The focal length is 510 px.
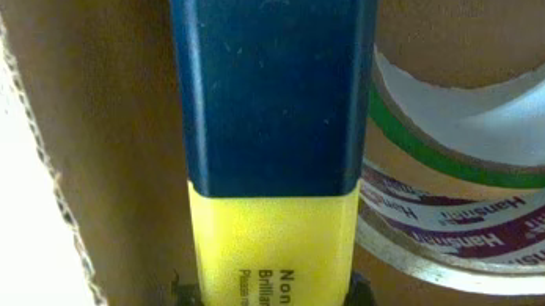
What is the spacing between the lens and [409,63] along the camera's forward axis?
0.155 metres

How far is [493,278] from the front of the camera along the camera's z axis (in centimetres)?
9.9

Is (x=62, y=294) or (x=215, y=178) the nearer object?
(x=215, y=178)

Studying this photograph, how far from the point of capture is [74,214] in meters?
0.072

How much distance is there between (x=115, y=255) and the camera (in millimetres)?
82

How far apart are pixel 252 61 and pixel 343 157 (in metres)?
0.018

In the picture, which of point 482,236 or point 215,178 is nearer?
point 215,178

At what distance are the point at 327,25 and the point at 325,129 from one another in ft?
0.045

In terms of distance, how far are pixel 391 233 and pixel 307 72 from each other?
0.153 feet

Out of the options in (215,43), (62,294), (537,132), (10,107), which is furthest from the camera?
(62,294)

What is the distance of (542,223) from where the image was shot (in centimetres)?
11.2

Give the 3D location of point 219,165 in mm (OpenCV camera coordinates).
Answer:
(-7, 2, 70)

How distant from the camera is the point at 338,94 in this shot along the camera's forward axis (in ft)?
0.213

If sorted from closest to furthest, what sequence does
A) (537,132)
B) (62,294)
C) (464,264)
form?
(464,264)
(537,132)
(62,294)

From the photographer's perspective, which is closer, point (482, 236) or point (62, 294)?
point (482, 236)

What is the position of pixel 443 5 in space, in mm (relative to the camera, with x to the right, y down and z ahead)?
(50, -43, 147)

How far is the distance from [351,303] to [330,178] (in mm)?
23

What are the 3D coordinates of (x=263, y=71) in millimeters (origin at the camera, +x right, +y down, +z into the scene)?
(-1, -10, 63)

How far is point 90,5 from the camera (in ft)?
0.282

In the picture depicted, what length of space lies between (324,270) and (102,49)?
53 mm

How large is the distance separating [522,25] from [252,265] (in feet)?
0.389

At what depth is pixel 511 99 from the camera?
154mm

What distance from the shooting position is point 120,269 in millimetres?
84
